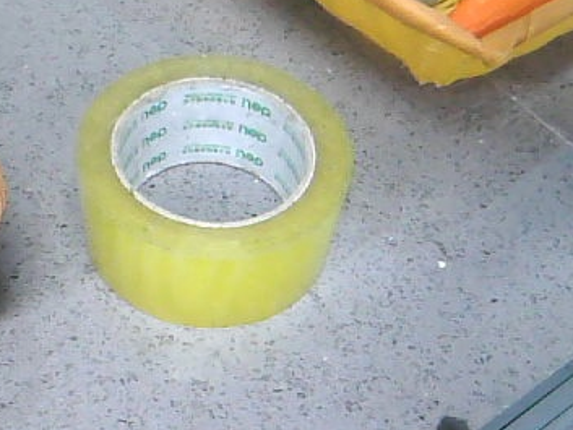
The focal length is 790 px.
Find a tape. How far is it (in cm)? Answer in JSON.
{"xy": [228, 111], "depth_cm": 35.1}
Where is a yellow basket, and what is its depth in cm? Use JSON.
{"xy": [440, 51], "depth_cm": 35.5}
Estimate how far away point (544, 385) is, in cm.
33.1
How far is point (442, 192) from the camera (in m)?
0.377
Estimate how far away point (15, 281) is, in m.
0.335
